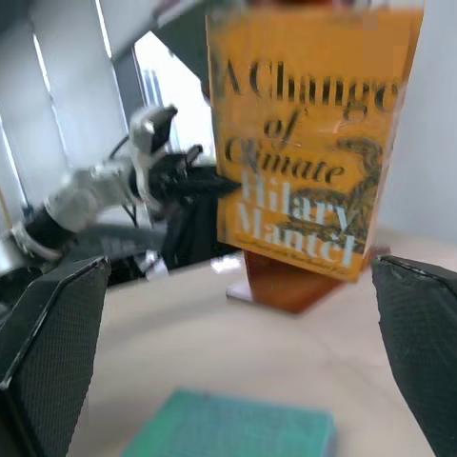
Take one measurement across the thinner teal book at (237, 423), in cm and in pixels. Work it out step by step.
Physical size: about 15.1 cm
Edge pixels: (148, 423), (333, 423)
Apparent size = 333 - 148 = 185 px
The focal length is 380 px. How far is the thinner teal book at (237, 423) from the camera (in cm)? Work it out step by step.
Distance from the camera = focal length * physical size / apparent size = 380 * 15.1 / 185 = 31.0 cm
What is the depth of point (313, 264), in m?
0.393
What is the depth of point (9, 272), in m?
0.455
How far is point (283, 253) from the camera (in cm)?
41.0
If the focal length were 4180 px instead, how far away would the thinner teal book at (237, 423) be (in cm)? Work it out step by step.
Distance from the camera = focal length * physical size / apparent size = 4180 * 15.1 / 185 = 341.2 cm
